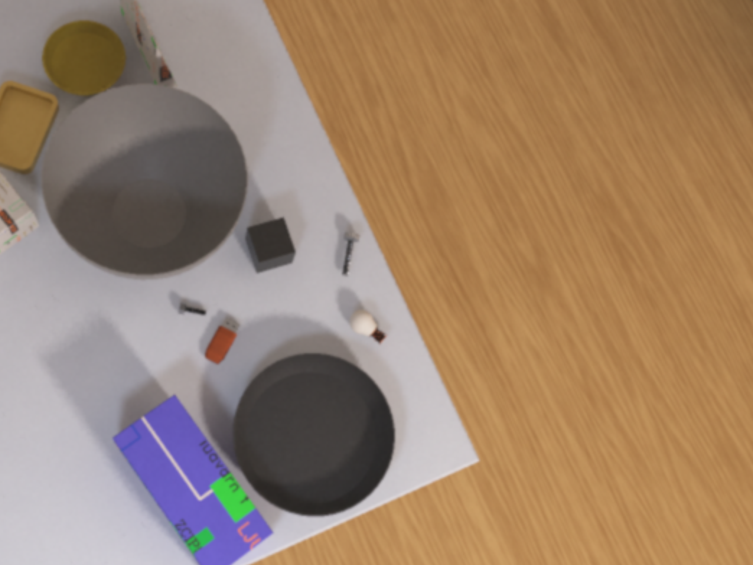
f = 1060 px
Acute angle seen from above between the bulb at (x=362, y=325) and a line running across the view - 38 degrees
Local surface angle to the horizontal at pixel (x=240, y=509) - 0 degrees
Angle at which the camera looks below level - 72 degrees
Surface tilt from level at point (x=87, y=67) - 0 degrees
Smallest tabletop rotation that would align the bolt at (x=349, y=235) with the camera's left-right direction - 81 degrees
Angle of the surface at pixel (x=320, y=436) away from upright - 90 degrees
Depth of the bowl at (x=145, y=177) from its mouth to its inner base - 87 millimetres
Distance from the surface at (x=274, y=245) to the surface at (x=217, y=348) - 101 millimetres
